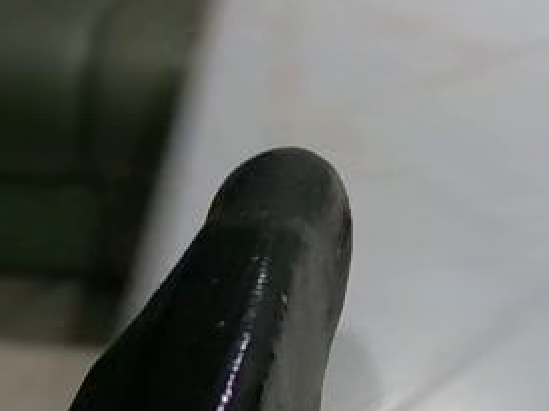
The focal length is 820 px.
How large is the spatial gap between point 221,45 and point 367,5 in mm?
96

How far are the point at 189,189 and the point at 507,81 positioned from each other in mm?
167

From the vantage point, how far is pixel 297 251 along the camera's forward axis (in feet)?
0.247

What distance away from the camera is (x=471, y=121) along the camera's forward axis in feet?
1.046

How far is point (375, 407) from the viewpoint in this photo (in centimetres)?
19.6

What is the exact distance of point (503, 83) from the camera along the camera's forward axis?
1.151 ft

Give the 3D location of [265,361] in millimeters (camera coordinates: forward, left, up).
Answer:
(64, 0, -12)

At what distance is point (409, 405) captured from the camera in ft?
0.644

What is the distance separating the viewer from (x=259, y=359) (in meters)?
0.064

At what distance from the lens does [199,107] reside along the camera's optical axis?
1.010 ft

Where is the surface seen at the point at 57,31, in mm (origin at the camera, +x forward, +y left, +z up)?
(937, 236, 194)

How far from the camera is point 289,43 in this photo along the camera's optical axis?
35.6 cm

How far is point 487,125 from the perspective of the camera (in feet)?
1.040

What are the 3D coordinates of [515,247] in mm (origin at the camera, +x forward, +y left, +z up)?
(252, -76, -14)
